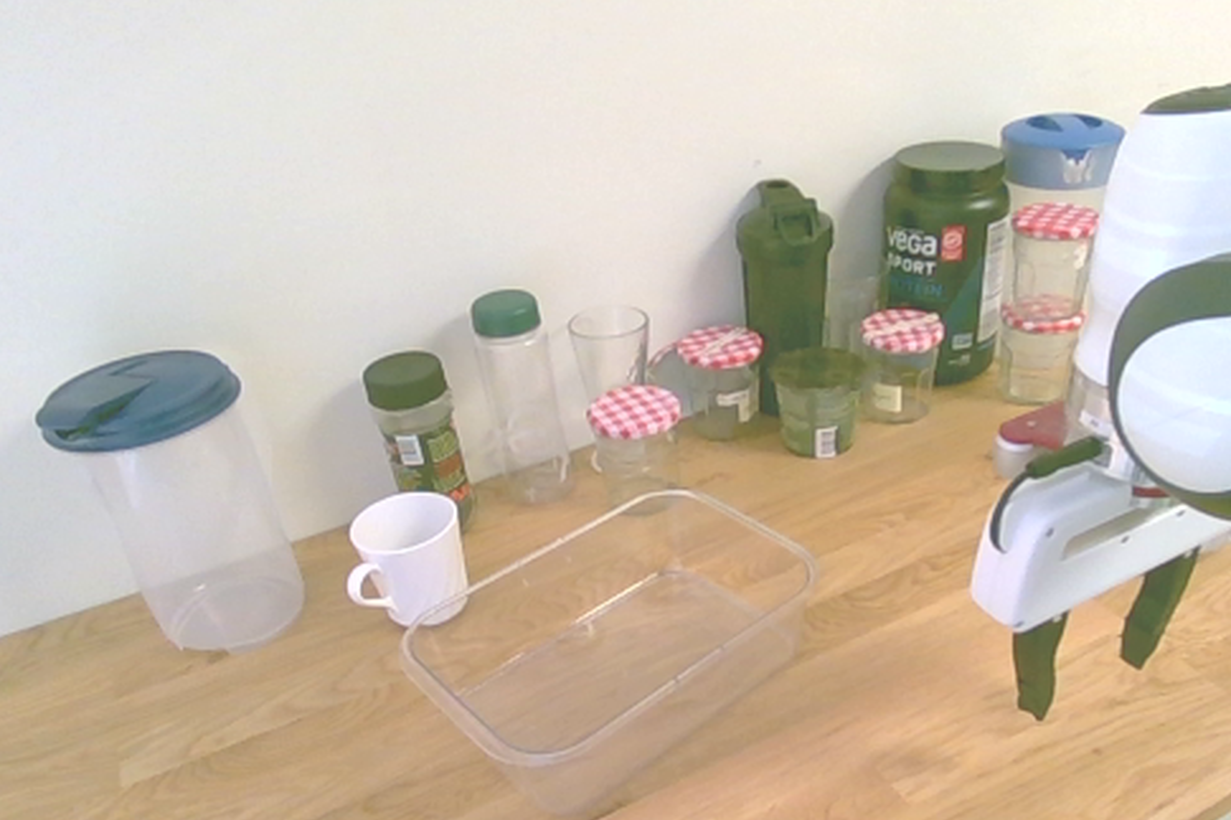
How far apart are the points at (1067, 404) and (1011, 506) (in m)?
0.071
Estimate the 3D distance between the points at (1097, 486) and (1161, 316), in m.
0.153
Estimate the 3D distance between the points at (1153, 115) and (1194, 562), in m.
0.276
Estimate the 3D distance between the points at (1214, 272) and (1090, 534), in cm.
19.4
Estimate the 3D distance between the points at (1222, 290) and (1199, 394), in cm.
3.6
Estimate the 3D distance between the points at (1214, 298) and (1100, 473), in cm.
17.6
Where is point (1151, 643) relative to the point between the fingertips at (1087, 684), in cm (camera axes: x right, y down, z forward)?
3.8, -2.6, -0.4
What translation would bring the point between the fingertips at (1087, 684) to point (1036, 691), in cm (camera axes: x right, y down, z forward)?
-4.4, 0.0, -3.5
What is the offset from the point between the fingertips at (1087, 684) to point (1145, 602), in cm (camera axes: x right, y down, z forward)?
3.2, -5.2, -1.1
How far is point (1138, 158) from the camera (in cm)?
44.4
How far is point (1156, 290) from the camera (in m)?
0.383
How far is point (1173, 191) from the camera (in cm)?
43.4
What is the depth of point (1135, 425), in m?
0.389
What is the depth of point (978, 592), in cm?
54.3
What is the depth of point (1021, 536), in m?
0.507
